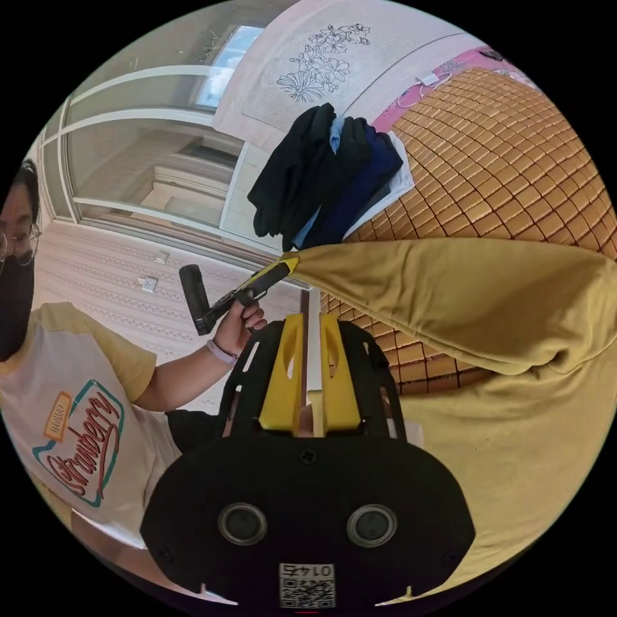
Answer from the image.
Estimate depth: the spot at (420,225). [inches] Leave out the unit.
10.4
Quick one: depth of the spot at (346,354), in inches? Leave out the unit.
3.4
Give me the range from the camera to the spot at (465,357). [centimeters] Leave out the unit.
16.2
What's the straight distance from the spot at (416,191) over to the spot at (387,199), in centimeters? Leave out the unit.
6.6
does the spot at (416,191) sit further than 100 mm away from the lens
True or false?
True.
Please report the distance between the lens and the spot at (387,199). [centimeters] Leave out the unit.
31.7
